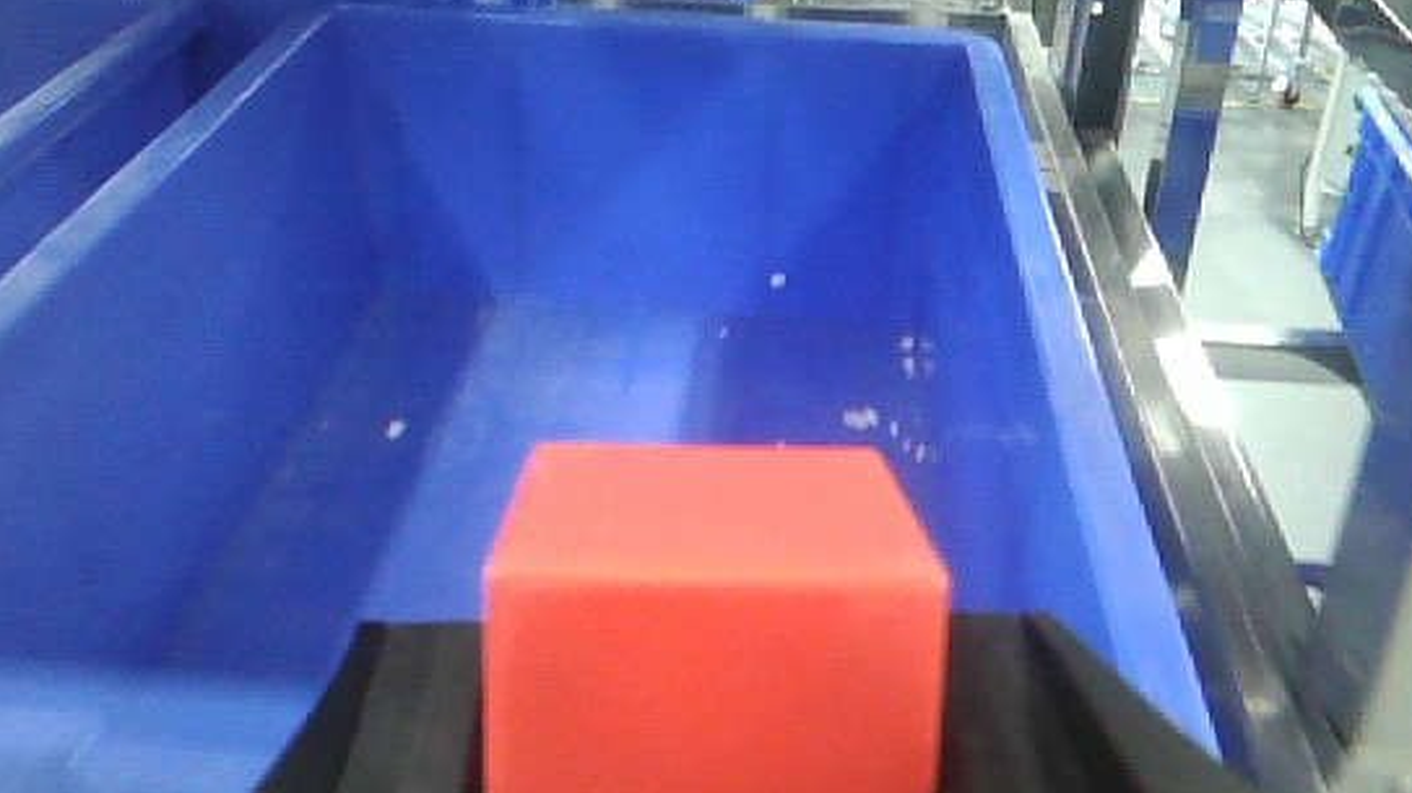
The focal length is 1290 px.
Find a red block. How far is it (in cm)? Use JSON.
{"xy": [716, 700], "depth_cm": 9.3}
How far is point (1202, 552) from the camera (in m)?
0.583
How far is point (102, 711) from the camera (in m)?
0.282
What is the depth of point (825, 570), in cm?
9.2
